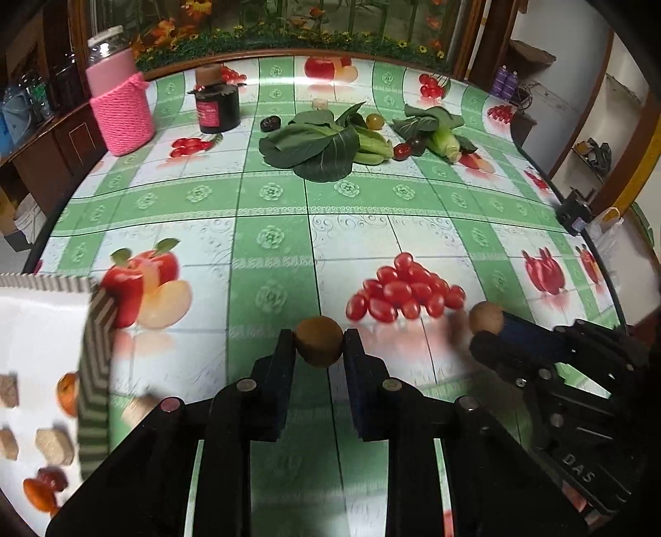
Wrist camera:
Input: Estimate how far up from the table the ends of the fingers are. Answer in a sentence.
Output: I'd estimate 18 millimeters.
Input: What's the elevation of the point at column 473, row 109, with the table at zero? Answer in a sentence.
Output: It's 38 millimeters up.
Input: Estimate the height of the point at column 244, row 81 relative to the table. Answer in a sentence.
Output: It's 29 millimeters up.
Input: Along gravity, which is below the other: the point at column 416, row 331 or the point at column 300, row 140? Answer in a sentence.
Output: The point at column 416, row 331 is lower.
